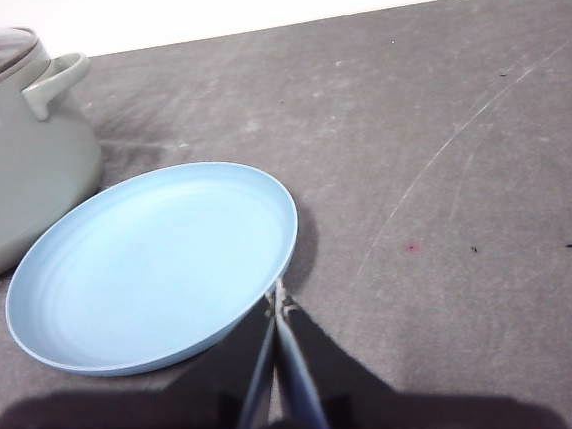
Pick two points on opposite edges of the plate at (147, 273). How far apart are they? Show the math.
Actual span ≈ 19.1 cm
Edges: (13, 336), (294, 204)
Apparent span = √((294 − 13)² + (336 − 204)²) = 310 px
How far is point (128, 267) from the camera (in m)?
0.324
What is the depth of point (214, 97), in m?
0.558
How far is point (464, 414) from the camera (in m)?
0.055
